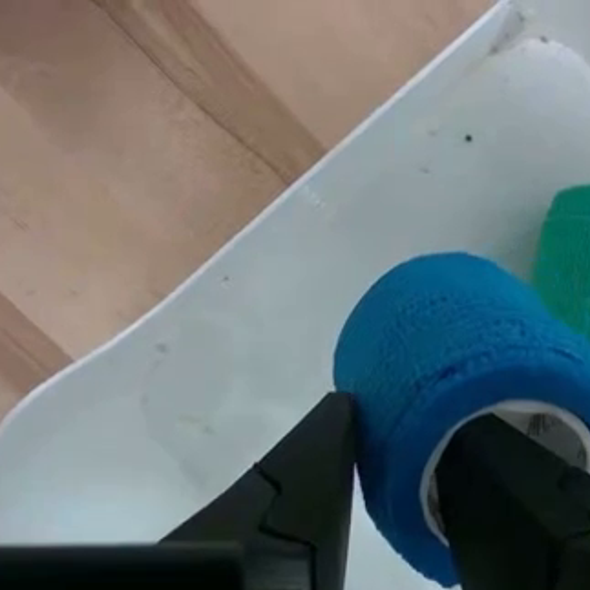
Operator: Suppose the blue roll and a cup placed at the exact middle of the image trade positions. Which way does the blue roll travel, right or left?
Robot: Left
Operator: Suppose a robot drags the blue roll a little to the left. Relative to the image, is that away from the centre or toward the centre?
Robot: Toward the centre
